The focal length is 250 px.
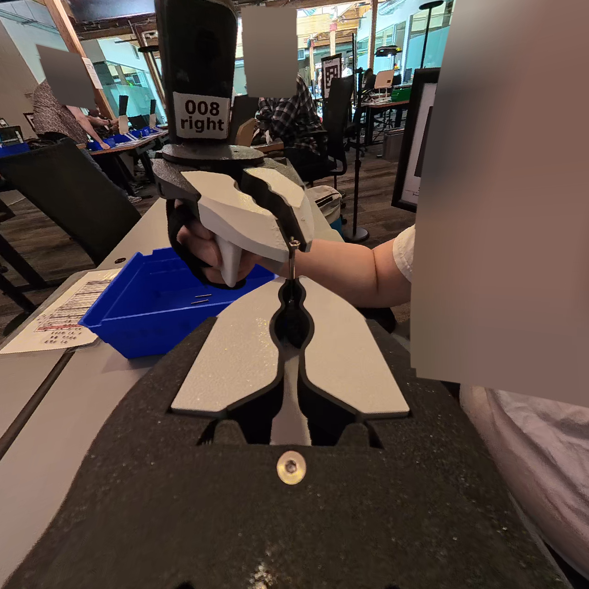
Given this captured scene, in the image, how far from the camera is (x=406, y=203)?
71.7cm

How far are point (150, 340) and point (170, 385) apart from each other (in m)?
0.383

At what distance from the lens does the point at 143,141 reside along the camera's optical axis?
356.8 cm

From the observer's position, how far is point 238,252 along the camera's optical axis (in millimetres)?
139

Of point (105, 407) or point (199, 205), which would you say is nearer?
point (199, 205)

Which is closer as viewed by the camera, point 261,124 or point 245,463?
point 245,463

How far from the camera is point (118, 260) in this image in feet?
2.648

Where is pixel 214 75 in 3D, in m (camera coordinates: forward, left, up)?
(0.165, 0.053, 0.146)

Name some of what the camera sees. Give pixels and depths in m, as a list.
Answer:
- nut [294,244]: 0.118 m
- screw [292,267]: 0.126 m

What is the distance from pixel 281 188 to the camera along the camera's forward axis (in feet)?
0.472

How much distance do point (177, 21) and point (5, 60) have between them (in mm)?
7983

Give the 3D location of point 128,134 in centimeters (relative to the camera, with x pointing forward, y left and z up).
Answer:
(374.3, 252.0, 242.3)

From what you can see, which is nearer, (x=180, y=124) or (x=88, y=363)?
(x=180, y=124)

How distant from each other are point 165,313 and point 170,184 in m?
0.259

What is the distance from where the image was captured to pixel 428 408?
6.5cm

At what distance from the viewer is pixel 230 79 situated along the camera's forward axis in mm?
171

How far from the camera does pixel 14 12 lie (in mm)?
4458

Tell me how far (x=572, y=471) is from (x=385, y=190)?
3151mm
